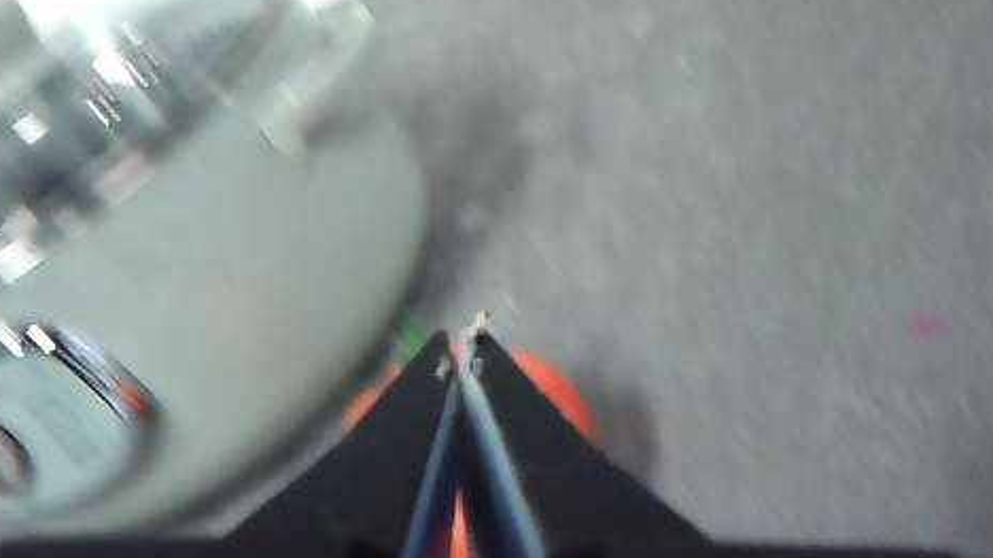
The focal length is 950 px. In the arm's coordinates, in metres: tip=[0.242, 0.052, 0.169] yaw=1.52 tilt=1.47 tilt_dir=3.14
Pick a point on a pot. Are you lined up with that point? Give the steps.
Pot: at (136, 304)
Spot straight below the gripper: below the picture
Offset right in the picture ≈ -0.147 m
Offset up in the picture ≈ 0.165 m
Picture right, in the arm's axes = (cos(yaw), sin(yaw)) = (cos(1.52), sin(1.52)) = (0.051, 0.999)
Picture up, in the arm's axes = (-sin(yaw), cos(yaw)) = (-0.999, 0.051)
Move = offset right × picture right + offset up × picture up = -0.147 × (0.051, 0.999) + 0.165 × (-0.999, 0.051) = (-0.172, -0.138) m
Target = tip + move = (0.242, 0.052) + (-0.172, -0.138) = (0.070, -0.086) m
Length of the move = √((-0.172)² + (-0.138)²) = 0.221 m
Lined up (within 0.02 m)? 0.221 ≥ 0.02, so no
